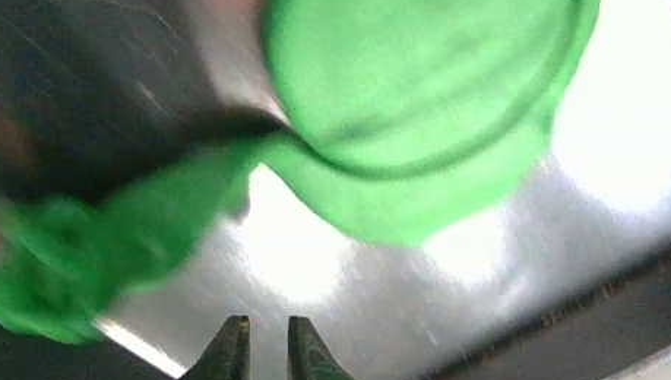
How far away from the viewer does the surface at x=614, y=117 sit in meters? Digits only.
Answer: 0.172
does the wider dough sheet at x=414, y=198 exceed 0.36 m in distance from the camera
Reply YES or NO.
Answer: NO.
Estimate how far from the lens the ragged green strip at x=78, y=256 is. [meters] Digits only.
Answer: 0.116
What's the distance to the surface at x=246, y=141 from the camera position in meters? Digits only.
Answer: 0.134
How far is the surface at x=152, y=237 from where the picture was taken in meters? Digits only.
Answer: 0.125
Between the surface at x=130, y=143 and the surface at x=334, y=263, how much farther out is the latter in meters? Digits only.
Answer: 0.050
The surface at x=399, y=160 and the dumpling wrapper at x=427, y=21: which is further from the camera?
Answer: surface at x=399, y=160
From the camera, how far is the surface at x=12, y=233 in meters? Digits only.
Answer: 0.116
